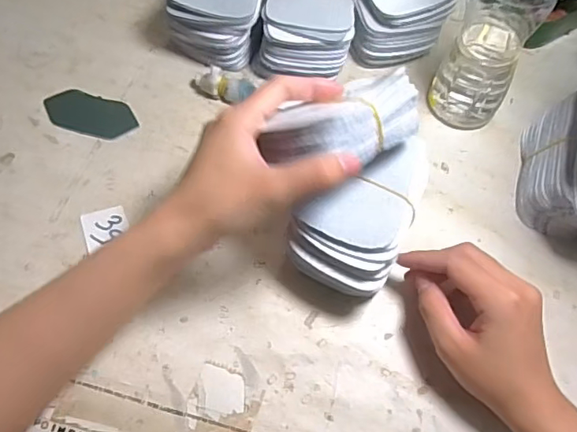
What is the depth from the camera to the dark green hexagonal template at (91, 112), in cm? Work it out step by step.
Edge pixels: (43, 101), (138, 126)
Actual size across the line of sight ≈ 8.1 cm
Size in the image = √((138 - 43)² + (126 - 101)²) = 98 px
Focal length ≈ 530 px
Distance from the camera = focal length · actual size / size in the image = 530 · 8.1 / 98 = 43.8 cm
